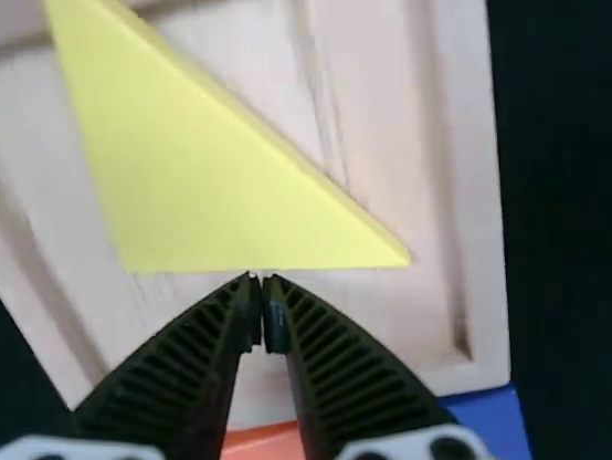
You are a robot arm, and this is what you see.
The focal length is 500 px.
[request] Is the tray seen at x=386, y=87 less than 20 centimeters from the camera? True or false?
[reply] true
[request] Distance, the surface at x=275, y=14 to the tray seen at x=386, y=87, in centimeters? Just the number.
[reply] 2.8
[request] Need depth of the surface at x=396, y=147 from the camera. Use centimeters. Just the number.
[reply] 11.7
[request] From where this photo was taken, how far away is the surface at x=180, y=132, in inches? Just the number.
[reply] 4.3
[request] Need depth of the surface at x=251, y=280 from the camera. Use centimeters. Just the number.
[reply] 12.5
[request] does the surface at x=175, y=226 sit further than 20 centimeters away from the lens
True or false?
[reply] false
